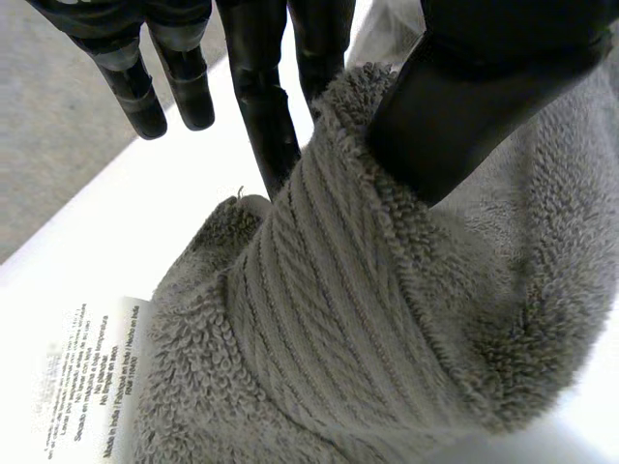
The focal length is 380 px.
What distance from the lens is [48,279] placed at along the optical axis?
0.480m

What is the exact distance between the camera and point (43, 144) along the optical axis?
60.6cm

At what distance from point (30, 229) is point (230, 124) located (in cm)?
41.6

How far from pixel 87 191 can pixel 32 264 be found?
0.475 feet

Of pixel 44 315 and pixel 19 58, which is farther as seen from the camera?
pixel 19 58

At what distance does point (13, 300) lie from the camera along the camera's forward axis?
50.3 centimetres

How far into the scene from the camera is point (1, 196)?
1.964ft

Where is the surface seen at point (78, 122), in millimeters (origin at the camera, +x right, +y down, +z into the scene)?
(-383, -187, 623)

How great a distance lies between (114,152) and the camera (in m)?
0.666

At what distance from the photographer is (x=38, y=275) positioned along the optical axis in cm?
50.8

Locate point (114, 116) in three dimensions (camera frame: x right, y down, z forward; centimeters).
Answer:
(-33.8, -20.5, 65.0)

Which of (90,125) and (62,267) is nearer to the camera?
(62,267)

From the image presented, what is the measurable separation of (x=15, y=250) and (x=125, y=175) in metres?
0.247

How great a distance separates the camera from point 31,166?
607mm

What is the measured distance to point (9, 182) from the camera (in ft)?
1.961

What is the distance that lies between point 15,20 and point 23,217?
29.4cm

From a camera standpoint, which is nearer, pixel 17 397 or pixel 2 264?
pixel 17 397
